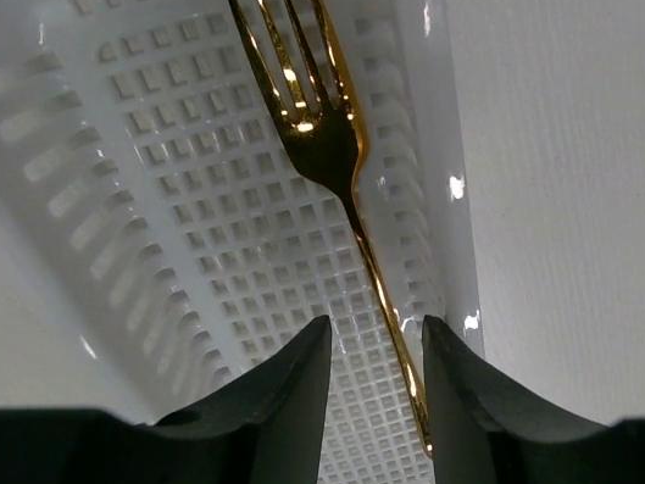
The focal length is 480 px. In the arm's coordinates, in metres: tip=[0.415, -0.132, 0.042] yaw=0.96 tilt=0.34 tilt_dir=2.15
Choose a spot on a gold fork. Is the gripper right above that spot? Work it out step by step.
Gold fork: pixel (324, 140)
Going straight down, the gripper lands at: (366, 283)
Gap right in the image ~ -0.011 m
Gap up in the image ~ 0.053 m
Image right, in the arm's axes = (cos(yaw), sin(yaw)) = (cos(0.96), sin(0.96)) = (0.574, 0.819)
Image up, in the arm's axes = (-sin(yaw), cos(yaw)) = (-0.819, 0.574)
Move = gap right * image right + gap up * image up = -0.011 * (0.574, 0.819) + 0.053 * (-0.819, 0.574) = (-0.050, 0.021) m
New position = tip + move = (0.415, -0.132) + (-0.050, 0.021) = (0.365, -0.111) m
Length of the move = sqrt((-0.050)**2 + 0.021**2) = 0.054 m
Lined up (within 0.02 m)? 0.054 >= 0.02, so no
